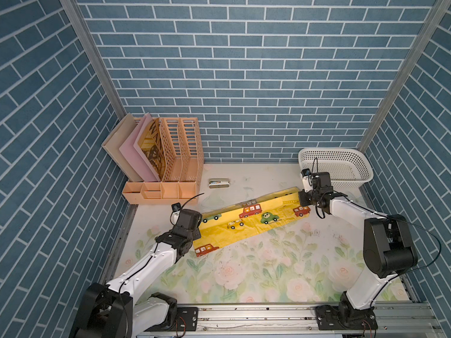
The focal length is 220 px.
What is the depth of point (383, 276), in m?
0.507
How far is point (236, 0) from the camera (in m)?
0.713
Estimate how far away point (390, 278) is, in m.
0.530
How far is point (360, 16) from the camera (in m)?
0.744
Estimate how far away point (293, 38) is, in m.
0.795
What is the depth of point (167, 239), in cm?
61.9
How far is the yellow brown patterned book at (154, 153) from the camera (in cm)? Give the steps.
Endpoints: (148, 128), (159, 178)
Actual size: about 23.7 cm
Size in pixels = sqrt((159 - 148)^2 + (178 - 128)^2) = 51 px
Distance from the camera = focal length * actual size / size in pixels = 220 * 23.7 / 51 = 102.2 cm
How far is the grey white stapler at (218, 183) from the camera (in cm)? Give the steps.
Endpoints: (207, 183), (230, 183)
Actual size: about 11.3 cm
Size in pixels = 230 - 207 = 23 px
Distance from the camera = focal length * actual size / size in pixels = 220 * 11.3 / 23 = 108.1 cm
